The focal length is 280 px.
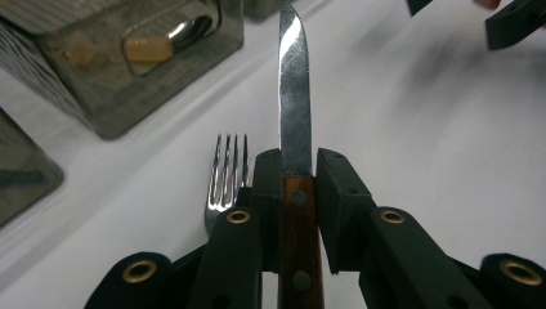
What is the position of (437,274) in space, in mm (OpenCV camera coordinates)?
(30, 22, 51)

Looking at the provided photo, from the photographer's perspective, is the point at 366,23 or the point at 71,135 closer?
the point at 71,135

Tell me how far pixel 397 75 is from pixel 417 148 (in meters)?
0.083

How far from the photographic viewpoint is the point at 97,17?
0.460ft

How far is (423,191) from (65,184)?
221 mm

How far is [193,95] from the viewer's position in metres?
0.217

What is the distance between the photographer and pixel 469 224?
0.538 ft

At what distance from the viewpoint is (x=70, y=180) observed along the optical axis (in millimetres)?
169

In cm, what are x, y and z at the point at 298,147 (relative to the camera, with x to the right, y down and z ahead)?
(0.9, -0.2, 9.7)

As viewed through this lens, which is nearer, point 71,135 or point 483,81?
point 71,135

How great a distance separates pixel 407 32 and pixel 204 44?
213mm

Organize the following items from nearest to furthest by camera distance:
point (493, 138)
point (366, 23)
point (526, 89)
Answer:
point (493, 138) → point (526, 89) → point (366, 23)

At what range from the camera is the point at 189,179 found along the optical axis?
0.568 ft

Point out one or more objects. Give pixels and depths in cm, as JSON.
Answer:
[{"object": "wooden handle", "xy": [298, 245], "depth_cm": 8.3}, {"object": "fork", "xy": [225, 179], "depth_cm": 17.4}, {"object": "spoon", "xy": [187, 32], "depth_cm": 19.5}]

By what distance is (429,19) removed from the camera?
31.0 centimetres

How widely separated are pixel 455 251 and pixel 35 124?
0.921 feet

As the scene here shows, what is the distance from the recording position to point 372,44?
27.4 centimetres

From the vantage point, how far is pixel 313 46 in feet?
0.872
